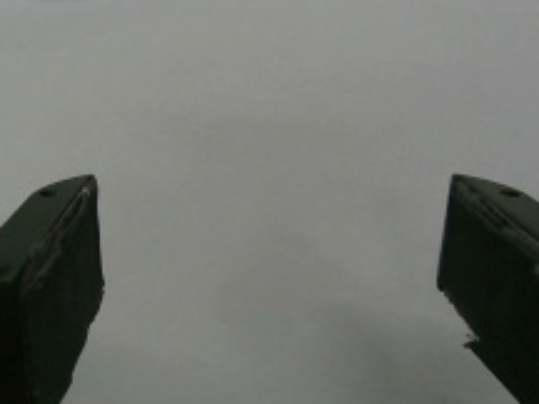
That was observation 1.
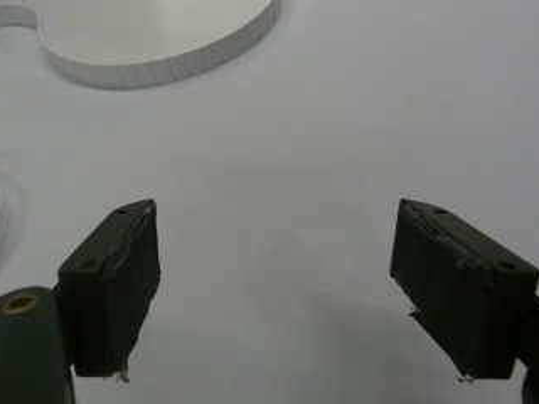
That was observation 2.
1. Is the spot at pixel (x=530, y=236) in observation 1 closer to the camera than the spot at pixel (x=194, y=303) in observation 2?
Yes
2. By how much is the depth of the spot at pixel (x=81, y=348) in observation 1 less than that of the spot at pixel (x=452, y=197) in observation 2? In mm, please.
72 mm
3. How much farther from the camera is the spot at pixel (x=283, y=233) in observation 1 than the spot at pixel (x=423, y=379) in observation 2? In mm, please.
28 mm
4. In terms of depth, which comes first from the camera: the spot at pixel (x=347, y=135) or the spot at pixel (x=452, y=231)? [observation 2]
The spot at pixel (x=452, y=231)
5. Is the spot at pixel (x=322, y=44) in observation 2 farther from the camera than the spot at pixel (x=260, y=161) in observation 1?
Yes
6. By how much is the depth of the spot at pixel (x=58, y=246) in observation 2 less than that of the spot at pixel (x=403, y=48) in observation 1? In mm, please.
28 mm
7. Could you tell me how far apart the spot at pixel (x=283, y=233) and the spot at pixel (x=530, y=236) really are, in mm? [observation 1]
72 mm
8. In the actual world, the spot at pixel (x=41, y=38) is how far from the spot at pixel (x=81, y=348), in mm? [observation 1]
147 mm
